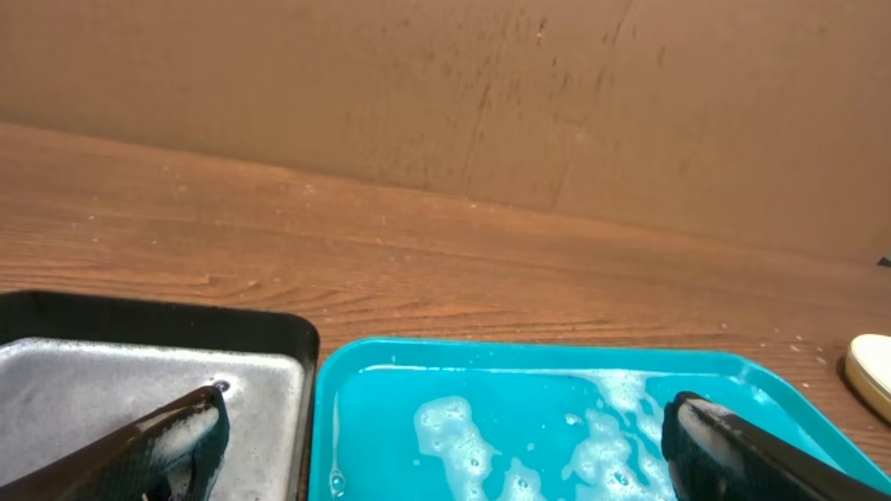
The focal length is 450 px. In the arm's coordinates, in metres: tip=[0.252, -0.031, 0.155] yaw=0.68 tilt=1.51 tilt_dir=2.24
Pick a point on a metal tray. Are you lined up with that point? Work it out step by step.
Metal tray: pixel (103, 356)
Where the gripper would land, going straight down: below the picture
Gap right in the picture ≈ -0.173 m
Gap up in the picture ≈ 0.136 m
Picture right, in the arm's axes = (cos(yaw), sin(yaw)) = (cos(0.68), sin(0.68)) = (0.778, 0.629)
Picture up, in the arm's axes = (-sin(yaw), cos(yaw)) = (-0.629, 0.778)
Move = gap right × picture right + gap up × picture up = -0.173 × (0.778, 0.629) + 0.136 × (-0.629, 0.778) = (-0.220, -0.003) m
Goal = tip + move = (0.252, -0.031) + (-0.220, -0.003) = (0.032, -0.034) m
Distance to move = √((-0.220)² + (-0.003)²) = 0.220 m
Lined up (within 0.02 m)? 0.220 ≥ 0.02, so no
